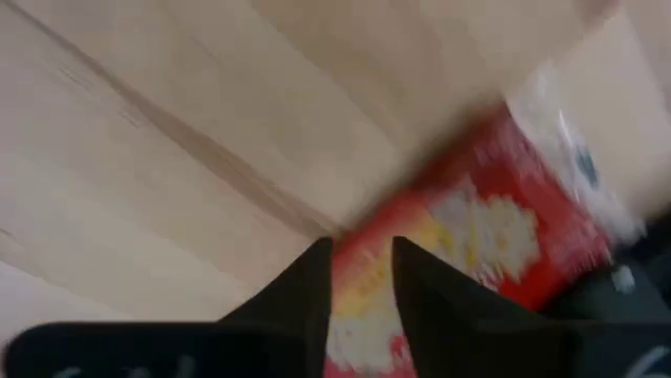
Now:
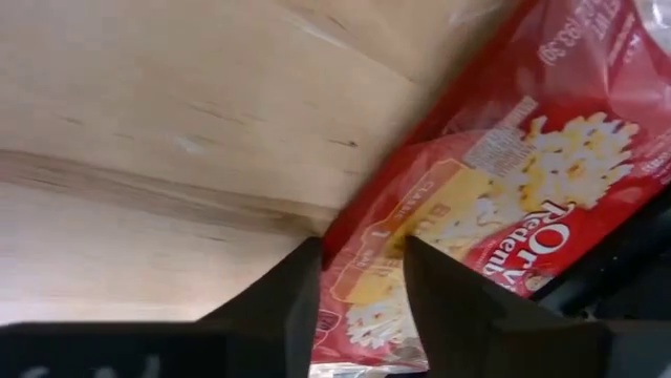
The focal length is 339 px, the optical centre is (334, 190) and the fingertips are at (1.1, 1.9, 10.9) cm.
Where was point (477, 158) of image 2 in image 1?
[438, 210]
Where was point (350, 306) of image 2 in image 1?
[336, 314]
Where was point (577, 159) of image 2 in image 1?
[500, 231]
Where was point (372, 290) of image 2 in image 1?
[352, 305]
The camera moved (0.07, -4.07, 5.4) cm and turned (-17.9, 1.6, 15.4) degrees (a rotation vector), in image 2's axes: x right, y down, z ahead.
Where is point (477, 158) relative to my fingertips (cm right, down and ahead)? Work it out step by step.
In image 1: (438, 210)
Lens distortion: small
With the camera's turn undone = (438, 210) rotated by (17.9, -1.6, -15.4) degrees = (419, 75)
Shift in y = 75 - 158 = -83 px
Pixels from centre = 75 - 190 = -115 px
Depth = (focal length * move down - pixels from centre * move ahead) / shift = (339 * (-4.07) - (-115) * 5.4) / (-83) = (-1379.73 - (-621)) / (-83) = -758.73 / (-83) = 9.1 cm
Right of the camera = (x - centre x) * depth / focal length = (477 - 334) * 9.1 / 339 = 3.8 cm
Down from the camera = (y - centre y) * depth / focal length = (158 - 190) * 9.1 / 339 = -0.9 cm
From the fingertips = (right, down, depth) - fingertips = (3.8, -0.9, 9.1) - (1.1, 1.9, 10.9) = (2.7, -2.8, -1.8) cm
Would closing now pinch that exact spot? no
